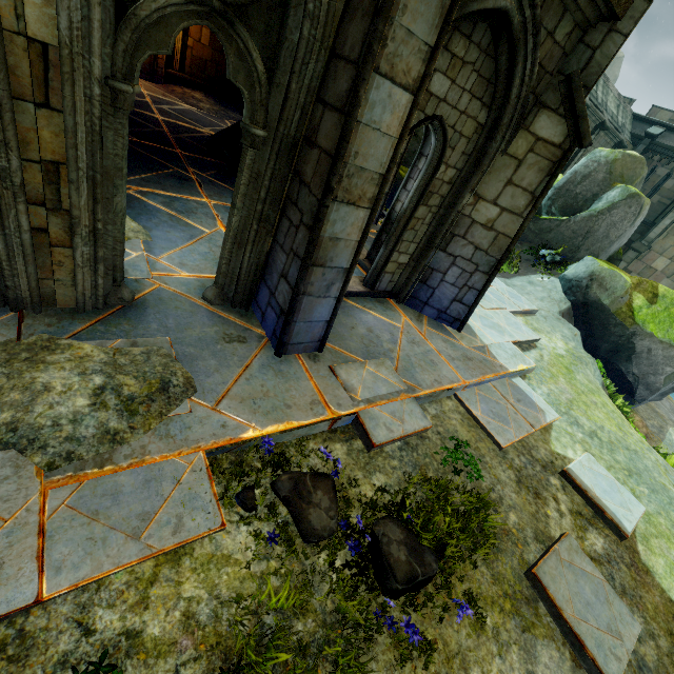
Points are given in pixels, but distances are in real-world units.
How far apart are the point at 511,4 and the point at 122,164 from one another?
14.7 feet

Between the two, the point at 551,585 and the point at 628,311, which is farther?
the point at 628,311

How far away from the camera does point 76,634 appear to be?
1.96 metres

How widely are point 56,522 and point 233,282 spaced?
120 inches

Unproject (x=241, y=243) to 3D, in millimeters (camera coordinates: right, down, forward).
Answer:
(-1180, -1154, 4172)

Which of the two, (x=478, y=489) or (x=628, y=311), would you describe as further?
(x=628, y=311)

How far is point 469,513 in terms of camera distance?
12.4 ft

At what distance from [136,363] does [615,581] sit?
19.8ft

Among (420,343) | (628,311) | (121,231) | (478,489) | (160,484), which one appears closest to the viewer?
(160,484)

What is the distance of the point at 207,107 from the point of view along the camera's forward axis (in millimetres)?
13055

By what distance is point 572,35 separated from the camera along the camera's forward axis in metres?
4.31

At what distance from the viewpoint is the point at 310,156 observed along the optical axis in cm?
347

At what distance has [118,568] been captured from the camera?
7.26ft

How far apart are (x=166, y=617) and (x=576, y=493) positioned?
5.38 metres

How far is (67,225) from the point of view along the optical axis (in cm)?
308

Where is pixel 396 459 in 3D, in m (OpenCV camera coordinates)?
(0.72, 1.48, 4.07)

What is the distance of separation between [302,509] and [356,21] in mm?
4185

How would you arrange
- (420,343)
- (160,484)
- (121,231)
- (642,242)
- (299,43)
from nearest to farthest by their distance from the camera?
(160,484) → (299,43) → (121,231) → (420,343) → (642,242)

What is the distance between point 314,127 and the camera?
133 inches

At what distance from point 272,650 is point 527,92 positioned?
6.67m

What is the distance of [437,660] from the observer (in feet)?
9.09

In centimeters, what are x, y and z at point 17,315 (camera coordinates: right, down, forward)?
(-314, -21, 331)

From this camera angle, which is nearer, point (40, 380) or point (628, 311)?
point (40, 380)
